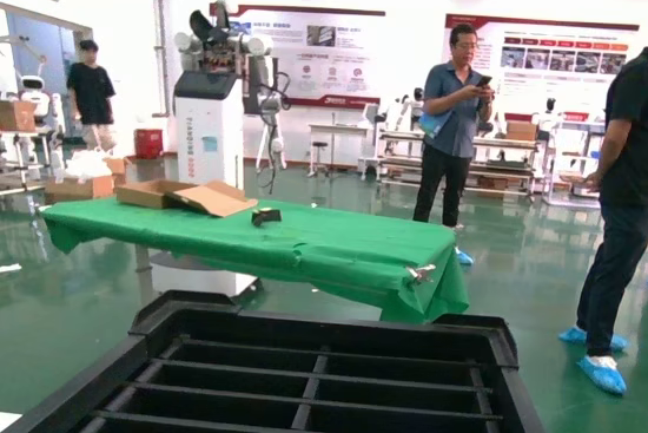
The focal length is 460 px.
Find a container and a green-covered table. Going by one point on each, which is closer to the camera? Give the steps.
Container: at (318, 402), depth ≈ 35.7 cm
Green-covered table: at (259, 249), depth ≈ 116.8 cm
Comparison: 35.7 < 116.8
Closer: container
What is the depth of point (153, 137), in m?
6.553
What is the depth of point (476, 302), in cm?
290.4
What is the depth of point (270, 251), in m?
1.161
